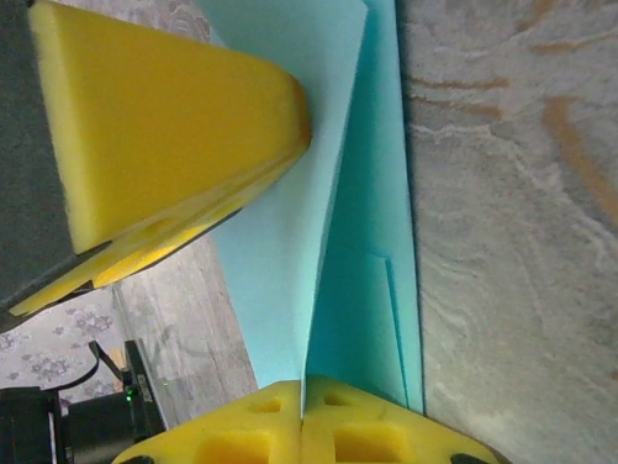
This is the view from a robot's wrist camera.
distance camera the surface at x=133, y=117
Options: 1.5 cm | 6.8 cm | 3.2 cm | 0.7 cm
6.8 cm
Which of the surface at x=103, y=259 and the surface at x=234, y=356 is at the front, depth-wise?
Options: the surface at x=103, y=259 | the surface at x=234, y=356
the surface at x=103, y=259
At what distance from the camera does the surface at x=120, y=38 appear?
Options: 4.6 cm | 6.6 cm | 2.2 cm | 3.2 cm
6.6 cm
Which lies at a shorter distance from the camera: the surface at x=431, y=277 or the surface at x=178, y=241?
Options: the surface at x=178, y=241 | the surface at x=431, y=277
the surface at x=431, y=277
